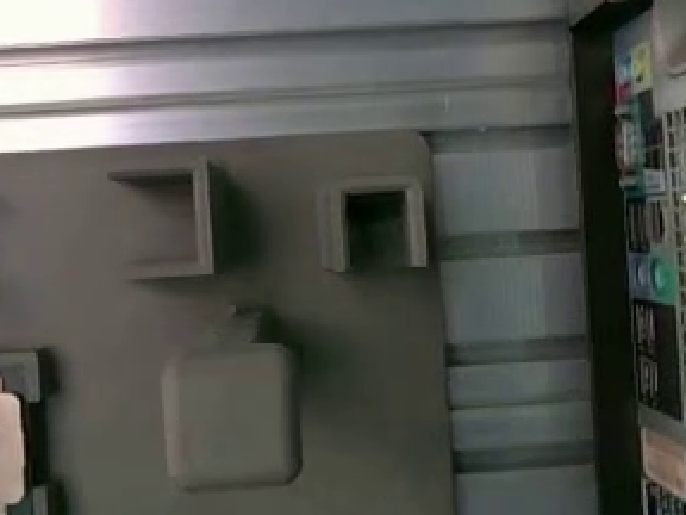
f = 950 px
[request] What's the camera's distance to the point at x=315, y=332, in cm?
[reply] About 34.6cm from the camera.
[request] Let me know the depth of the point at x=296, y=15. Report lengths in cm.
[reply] About 34.7cm.
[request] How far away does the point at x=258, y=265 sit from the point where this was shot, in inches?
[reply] I'd estimate 13.5in.
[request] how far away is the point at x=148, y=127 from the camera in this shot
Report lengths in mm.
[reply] 346mm.
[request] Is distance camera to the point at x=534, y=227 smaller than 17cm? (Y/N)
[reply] N
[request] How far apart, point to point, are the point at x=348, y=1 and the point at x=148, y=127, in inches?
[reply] Around 3.5in, point to point.
